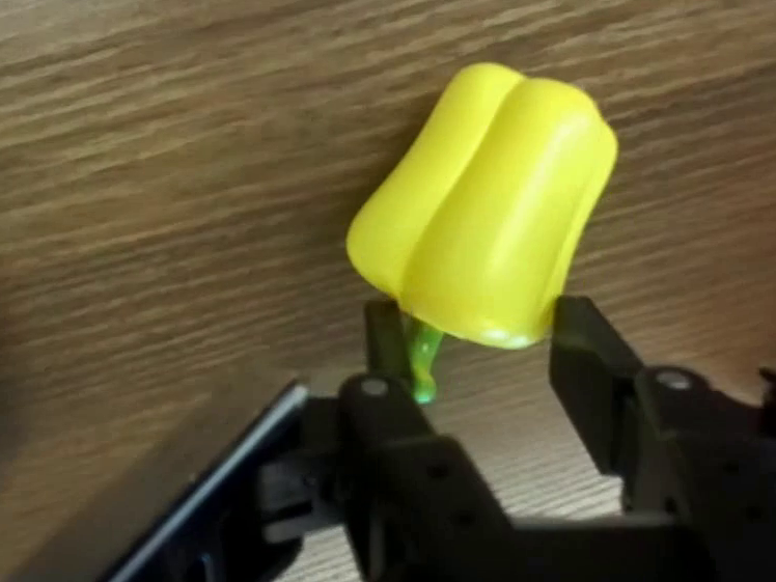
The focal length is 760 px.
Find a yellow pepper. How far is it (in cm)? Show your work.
Location: (465, 233)
Edges: (393, 170), (562, 289)
Apparent size = √((562 − 393)² + (289 − 170)²) = 207 px
Actual size ≈ 4.6 cm
Depth = focal length × actual size ÷ apparent size = 760 × 4.6 ÷ 207 = 16.9 cm
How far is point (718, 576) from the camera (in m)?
0.08
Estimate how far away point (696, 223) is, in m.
0.21
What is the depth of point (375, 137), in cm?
19.4
